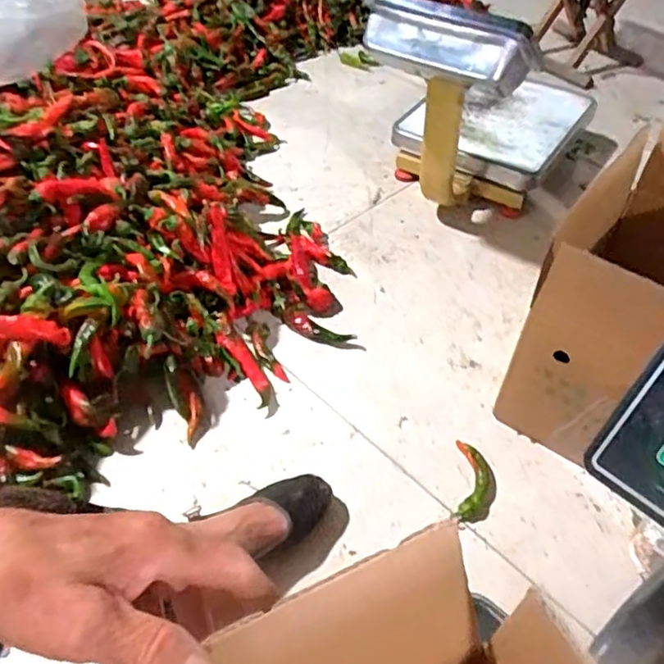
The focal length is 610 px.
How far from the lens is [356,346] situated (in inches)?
34.91

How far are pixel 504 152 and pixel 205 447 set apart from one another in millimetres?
737

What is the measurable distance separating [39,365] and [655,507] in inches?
26.82

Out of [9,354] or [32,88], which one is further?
[32,88]

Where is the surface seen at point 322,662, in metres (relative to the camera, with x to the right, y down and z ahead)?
(-0.005, 0.160, 0.294)

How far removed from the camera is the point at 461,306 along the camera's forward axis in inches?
36.89

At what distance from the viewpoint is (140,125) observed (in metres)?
1.06

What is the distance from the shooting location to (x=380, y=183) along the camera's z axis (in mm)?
1169

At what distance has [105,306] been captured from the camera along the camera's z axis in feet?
2.43

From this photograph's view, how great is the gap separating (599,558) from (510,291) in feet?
1.40

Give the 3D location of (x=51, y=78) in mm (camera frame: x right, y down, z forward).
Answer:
(-521, -471, 1123)

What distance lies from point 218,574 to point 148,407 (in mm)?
564

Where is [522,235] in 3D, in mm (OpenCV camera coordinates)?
(332, -168, 1054)

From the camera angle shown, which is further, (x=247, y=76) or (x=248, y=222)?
(x=247, y=76)

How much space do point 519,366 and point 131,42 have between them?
3.823 ft

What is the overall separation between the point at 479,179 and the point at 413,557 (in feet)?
2.99

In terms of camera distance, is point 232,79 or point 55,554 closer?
point 55,554

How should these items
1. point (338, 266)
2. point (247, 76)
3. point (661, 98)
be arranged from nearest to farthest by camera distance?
point (338, 266) < point (661, 98) < point (247, 76)

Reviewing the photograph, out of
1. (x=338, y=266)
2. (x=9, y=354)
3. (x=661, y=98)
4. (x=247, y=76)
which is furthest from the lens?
(x=247, y=76)

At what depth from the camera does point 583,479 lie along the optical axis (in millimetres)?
735

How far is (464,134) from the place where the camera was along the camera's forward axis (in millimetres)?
1134

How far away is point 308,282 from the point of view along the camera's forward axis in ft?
3.16

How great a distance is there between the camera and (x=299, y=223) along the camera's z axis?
1.07 meters
